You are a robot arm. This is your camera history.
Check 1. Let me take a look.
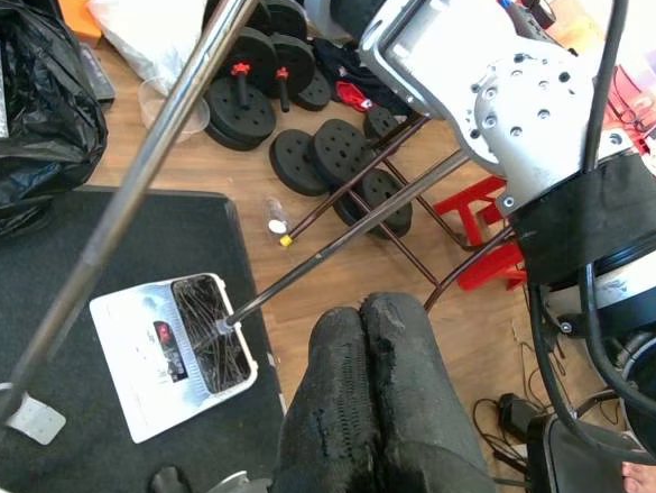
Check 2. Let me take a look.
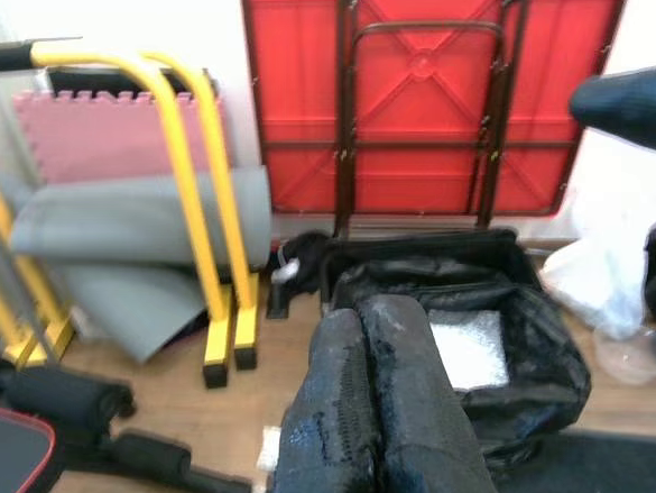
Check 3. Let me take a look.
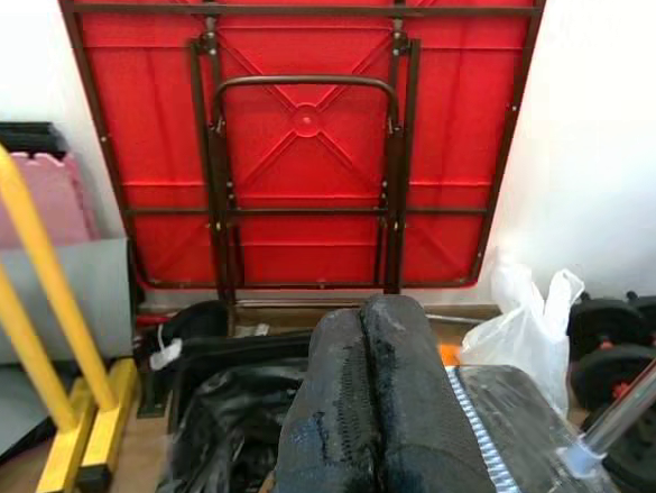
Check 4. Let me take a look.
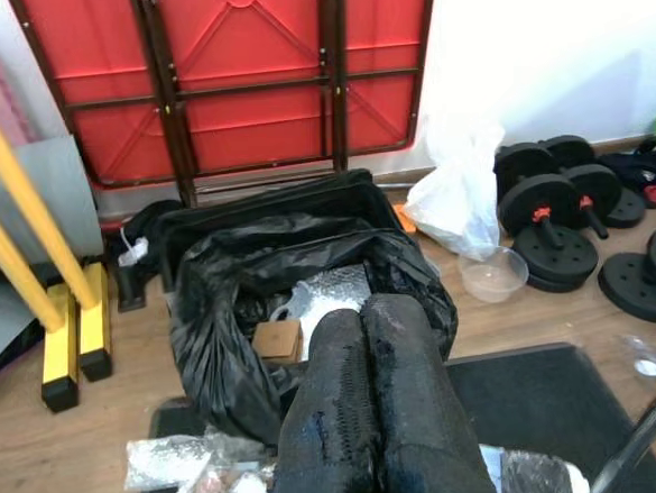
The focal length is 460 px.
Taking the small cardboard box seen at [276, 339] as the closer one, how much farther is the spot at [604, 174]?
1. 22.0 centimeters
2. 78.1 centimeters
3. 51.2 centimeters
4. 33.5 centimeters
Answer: 4
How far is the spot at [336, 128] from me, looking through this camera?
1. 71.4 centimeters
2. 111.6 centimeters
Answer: 2
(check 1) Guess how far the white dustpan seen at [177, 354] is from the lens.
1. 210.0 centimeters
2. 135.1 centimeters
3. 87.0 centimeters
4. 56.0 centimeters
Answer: 3
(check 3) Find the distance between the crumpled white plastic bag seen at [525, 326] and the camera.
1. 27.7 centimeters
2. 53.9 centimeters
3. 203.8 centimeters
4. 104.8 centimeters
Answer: 4
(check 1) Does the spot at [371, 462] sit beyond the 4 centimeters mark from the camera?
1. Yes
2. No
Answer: 1
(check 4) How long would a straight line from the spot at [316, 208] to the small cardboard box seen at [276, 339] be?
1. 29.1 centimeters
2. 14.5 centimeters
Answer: 1
